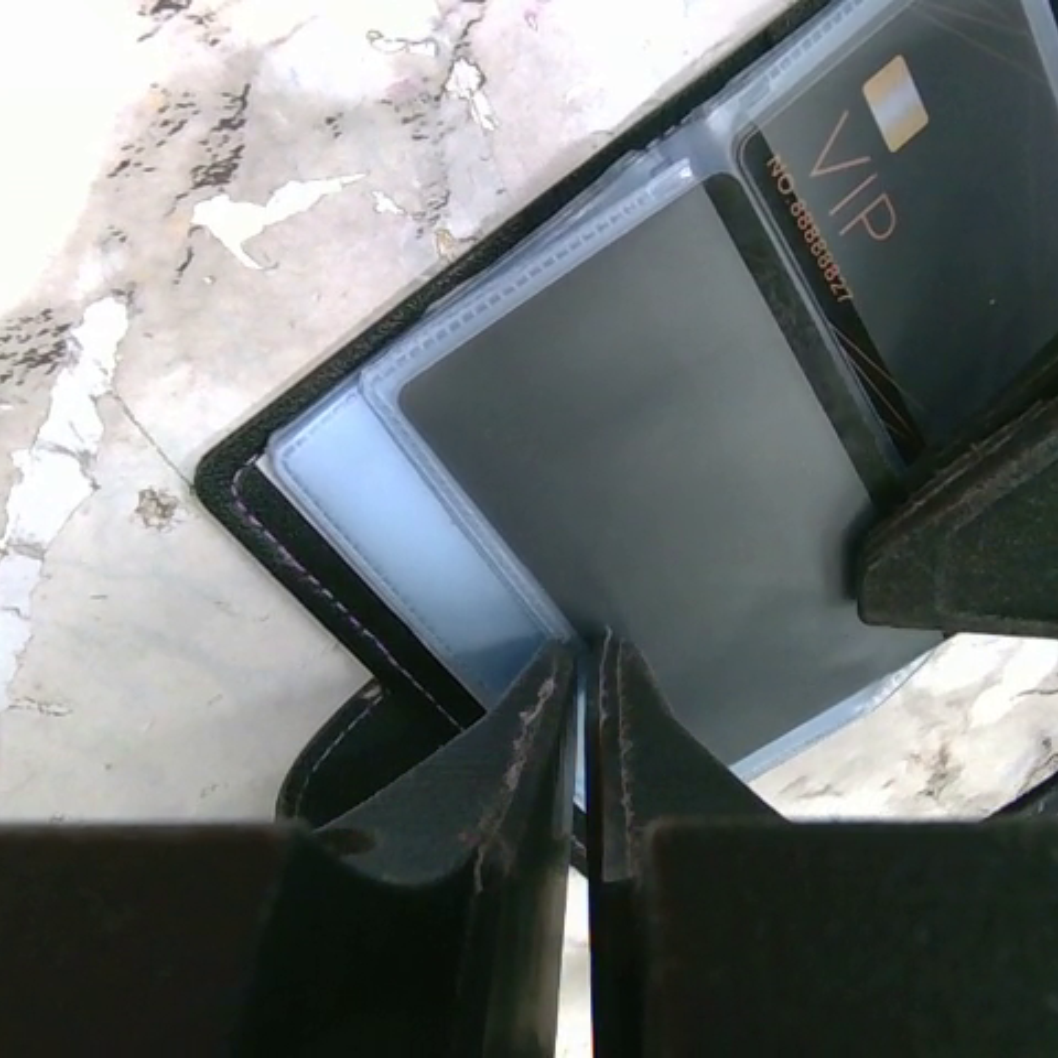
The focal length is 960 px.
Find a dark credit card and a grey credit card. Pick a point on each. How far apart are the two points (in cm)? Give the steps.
Dark credit card: at (915, 177), depth ~ 14.5 cm
Grey credit card: at (622, 424), depth ~ 13.9 cm
Gap in the image plane ~ 5.9 cm
Depth gap = 14.5 - 13.9 = 0.6 cm
Straight-line distance = sqrt(gap in the image plane**2 + depth gap**2) = sqrt(5.9**2 + 0.6**2) = 5.9 cm
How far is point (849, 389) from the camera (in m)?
0.152
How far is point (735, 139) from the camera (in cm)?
13.2
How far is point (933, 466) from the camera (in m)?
0.150
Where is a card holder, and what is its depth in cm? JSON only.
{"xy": [369, 430], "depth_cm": 12.9}
